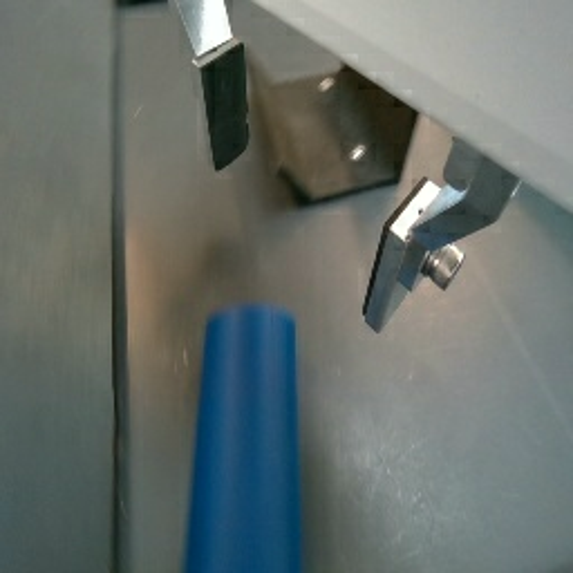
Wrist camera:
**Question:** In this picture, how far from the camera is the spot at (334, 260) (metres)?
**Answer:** 0.251

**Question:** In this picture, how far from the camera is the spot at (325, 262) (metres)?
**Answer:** 0.250

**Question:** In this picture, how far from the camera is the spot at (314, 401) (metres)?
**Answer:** 0.206

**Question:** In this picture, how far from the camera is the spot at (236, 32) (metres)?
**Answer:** 0.386

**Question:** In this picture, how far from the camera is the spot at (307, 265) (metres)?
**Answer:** 0.249

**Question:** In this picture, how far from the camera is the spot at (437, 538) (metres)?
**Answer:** 0.174

